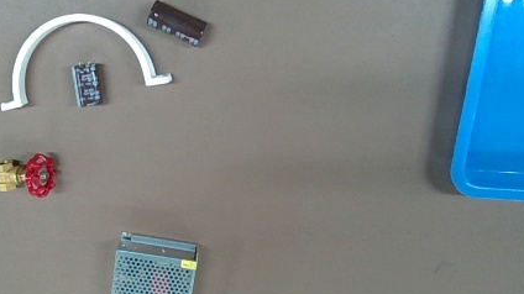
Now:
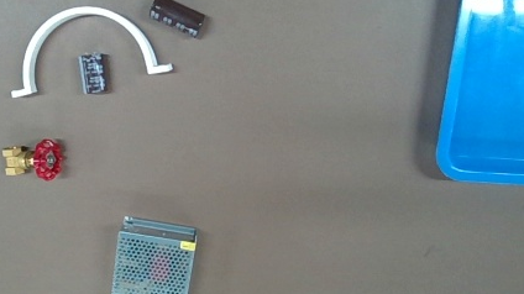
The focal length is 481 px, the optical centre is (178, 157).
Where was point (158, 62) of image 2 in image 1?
[157, 72]
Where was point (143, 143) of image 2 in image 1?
[142, 157]
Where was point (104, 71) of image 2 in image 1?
[99, 82]
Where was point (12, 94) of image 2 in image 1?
[2, 106]
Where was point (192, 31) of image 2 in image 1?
[192, 40]
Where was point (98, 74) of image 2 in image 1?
[92, 86]
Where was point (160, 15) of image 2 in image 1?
[158, 23]
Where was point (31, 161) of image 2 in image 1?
[23, 177]
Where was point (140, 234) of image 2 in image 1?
[138, 252]
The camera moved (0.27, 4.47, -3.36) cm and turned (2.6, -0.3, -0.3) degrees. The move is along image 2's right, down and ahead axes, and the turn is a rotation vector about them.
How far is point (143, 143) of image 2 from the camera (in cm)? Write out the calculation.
Same point in image 1: (142, 157)
Lens distortion: small
Corrected for the turn = (142, 157) rotated by (-2.6, 0.3, 0.3) degrees = (144, 179)
Parallax in y = 179 − 143 = 36 px
Pixels from centre = 179 − 157 = 22 px
Depth = (focal length × move down − pixels from centre × move ahead) ÷ parallax = (481 × 4.47 − 22 × (-3.36)) ÷ 36 = (2150.07 − (-73.92)) ÷ 36 = 2223.99 ÷ 36 = 61.8 cm
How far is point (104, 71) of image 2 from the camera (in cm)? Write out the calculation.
Same point in image 1: (99, 82)
Lens distortion: small
Corrected for the turn = (99, 82) rotated by (-2.6, 0.3, 0.3) degrees = (102, 104)
Parallax in y = 104 − 71 = 33 px
Pixels from centre = 104 − 157 = -53 px
Depth = (focal length × move down − pixels from centre × move ahead) ÷ parallax = (481 × 4.47 − (-53) × (-3.36)) ÷ 33 = (2150.07 − 178.08) ÷ 33 = 1971.99 ÷ 33 = 59.8 cm
